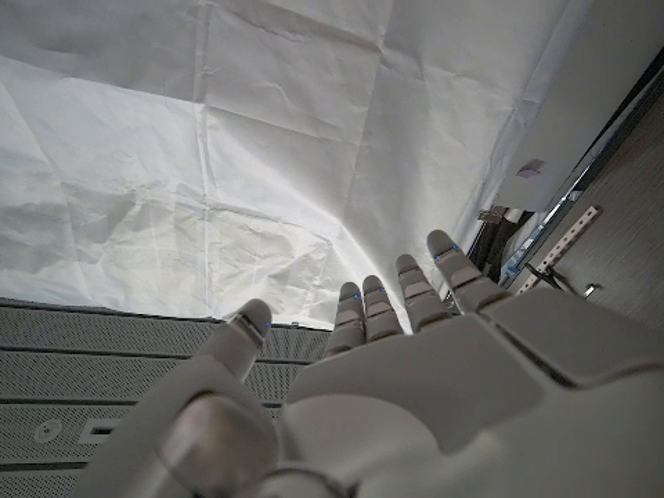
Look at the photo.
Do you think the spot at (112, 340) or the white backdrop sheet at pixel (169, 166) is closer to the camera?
The white backdrop sheet at pixel (169, 166)
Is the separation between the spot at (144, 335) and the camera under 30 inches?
No
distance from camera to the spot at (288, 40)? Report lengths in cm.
39.8 centimetres
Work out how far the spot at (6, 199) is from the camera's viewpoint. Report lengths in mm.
512 millimetres
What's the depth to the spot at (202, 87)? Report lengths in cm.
40.2 centimetres
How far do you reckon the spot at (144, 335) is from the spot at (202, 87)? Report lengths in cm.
134.1 centimetres
